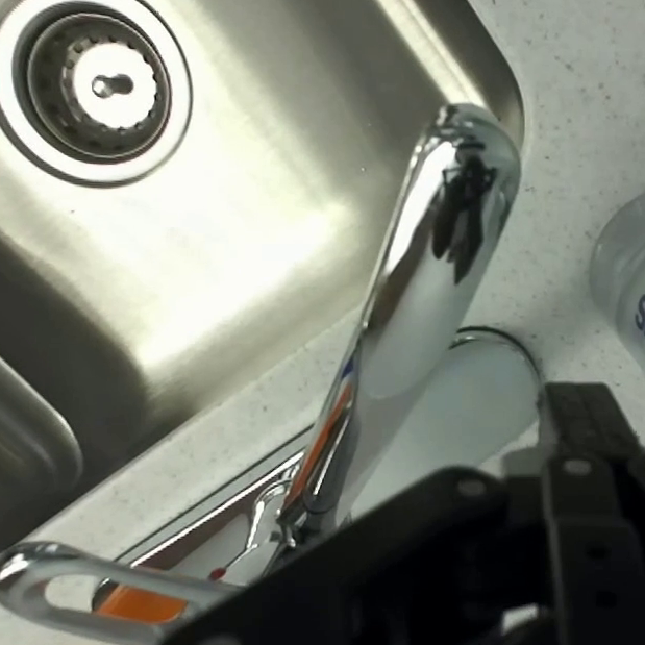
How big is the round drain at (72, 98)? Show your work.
Actual size ≈ 11.7 cm
Endpoints: (22, 149), (156, 15)
Apparent size = √((156 − 22)² + (149 − 15)²) = 190 px
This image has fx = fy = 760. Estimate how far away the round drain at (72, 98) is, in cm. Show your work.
Depth = focal length × actual size / apparent size = 760 × 11.7 / 190 = 46.8 cm
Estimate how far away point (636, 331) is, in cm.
28.7
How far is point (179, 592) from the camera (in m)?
0.236
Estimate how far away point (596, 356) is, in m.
0.353
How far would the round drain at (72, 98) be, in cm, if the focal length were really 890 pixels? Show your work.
Depth = focal length × actual size / apparent size = 890 × 11.7 / 190 = 54.8 cm
